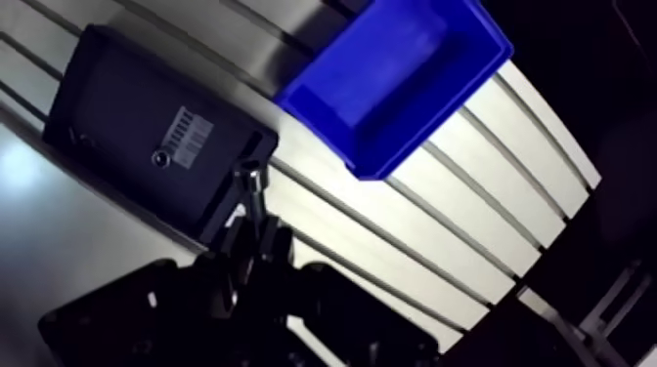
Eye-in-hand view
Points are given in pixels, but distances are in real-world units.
Please compute the straight-line distance between the point at column 488, row 330 and the point at column 619, row 214. No need to be exact.
~99 centimetres.
I need to know: is the point at column 619, row 214 nearer the camera than the point at column 422, row 274 is? Return a boolean.
False
40 centimetres — is the point at column 214, row 55 closer than that to the camera? Return a boolean.
True
ok so the point at column 398, row 55 and the point at column 373, row 200, which one is further away from the camera in this shot
The point at column 373, row 200.
am i right that the point at column 310, row 51 is further from camera than the point at column 488, row 330
Return a boolean.
False
Judging from the image, how far is the point at column 373, row 200 from the point at column 422, row 274? No need to be exact.
~11 centimetres.
Length of the straight line joining the point at column 398, row 55 and the point at column 310, row 51? No need to be exact.
~8 centimetres.
